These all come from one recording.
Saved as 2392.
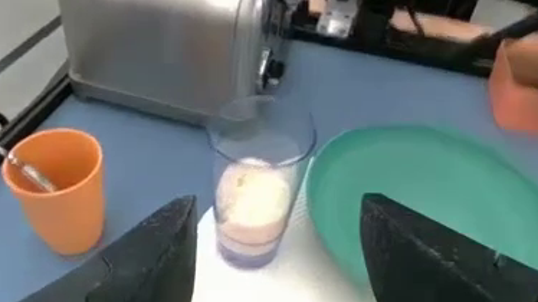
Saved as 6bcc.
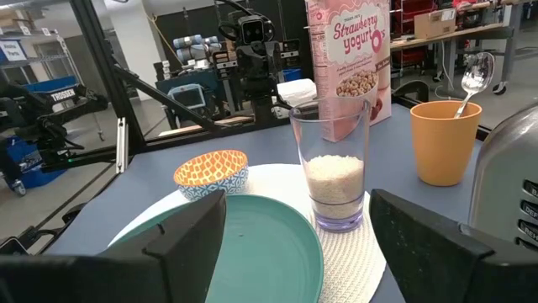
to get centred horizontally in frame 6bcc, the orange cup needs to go left.
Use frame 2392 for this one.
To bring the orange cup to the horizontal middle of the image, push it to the right.
